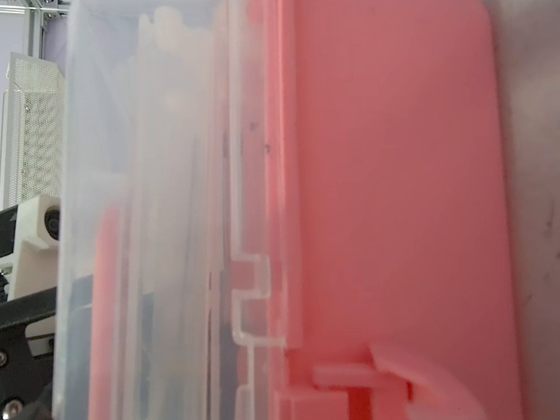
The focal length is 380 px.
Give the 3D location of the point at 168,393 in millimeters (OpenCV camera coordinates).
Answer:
(-26, 39, 84)

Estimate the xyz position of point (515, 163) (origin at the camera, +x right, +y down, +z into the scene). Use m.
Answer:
(0.066, -0.013, 0.118)

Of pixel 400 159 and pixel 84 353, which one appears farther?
pixel 400 159

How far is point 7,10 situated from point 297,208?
84.3 centimetres

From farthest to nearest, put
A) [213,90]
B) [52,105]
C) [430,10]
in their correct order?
[52,105] > [430,10] > [213,90]

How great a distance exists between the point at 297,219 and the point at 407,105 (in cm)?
4.6

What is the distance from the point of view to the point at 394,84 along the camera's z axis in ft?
0.35

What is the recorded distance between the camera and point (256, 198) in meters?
0.09

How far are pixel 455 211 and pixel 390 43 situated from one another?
0.05m

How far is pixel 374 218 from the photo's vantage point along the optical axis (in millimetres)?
101

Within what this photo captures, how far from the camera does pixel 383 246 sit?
10.0 centimetres

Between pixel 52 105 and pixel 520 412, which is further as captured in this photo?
pixel 52 105

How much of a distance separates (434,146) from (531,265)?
0.131ft

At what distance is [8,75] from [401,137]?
652mm

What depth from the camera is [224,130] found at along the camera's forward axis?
9.2 centimetres

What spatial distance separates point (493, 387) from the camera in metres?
0.11

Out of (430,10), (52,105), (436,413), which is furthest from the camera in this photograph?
(52,105)

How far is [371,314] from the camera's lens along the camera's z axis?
0.10 meters

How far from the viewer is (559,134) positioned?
10.6 cm

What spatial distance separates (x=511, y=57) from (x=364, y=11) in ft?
0.15

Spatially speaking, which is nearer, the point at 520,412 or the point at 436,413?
the point at 436,413

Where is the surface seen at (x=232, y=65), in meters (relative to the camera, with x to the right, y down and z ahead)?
(-0.012, -0.034, 0.093)

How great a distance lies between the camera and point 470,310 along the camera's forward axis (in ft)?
0.35
